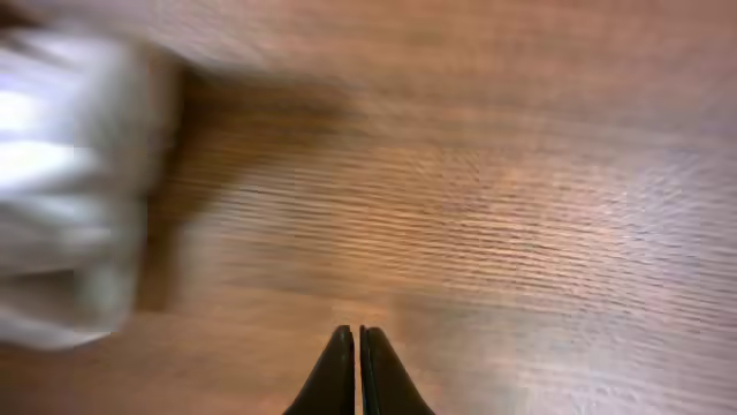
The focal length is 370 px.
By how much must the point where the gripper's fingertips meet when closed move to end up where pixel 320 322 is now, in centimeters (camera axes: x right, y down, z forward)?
(-1.3, 0.1, 1.9)

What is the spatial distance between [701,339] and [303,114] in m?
0.131

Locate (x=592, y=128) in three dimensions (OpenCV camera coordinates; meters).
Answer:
(0.060, -0.021, 0.098)

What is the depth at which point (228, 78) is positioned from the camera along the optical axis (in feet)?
0.336

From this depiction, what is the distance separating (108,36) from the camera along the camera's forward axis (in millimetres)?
102

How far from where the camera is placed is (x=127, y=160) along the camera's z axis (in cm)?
10.5

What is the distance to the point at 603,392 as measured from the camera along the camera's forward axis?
112mm

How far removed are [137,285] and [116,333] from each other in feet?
0.064

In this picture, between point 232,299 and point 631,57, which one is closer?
point 631,57

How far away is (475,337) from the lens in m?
0.112

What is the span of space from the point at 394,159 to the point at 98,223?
88 millimetres

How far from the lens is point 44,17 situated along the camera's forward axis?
4.05 inches

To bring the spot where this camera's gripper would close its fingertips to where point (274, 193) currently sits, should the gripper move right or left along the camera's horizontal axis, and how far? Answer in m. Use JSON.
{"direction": "left", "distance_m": 0.026}

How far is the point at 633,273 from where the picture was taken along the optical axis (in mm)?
105

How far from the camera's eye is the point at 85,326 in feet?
0.377

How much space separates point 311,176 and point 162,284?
2.31 inches

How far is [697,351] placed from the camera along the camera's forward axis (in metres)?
0.107

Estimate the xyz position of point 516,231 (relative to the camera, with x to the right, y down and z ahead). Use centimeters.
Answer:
(4.2, 0.7, 10.5)

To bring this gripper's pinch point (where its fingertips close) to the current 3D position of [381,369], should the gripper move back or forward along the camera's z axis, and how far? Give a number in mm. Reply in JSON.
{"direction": "back", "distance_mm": 26}

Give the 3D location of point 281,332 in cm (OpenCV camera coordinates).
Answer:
(-2.6, 3.9, 11.6)

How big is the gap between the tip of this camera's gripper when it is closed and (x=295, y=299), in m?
0.029

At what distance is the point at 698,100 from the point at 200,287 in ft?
0.483

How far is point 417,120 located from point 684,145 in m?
0.070
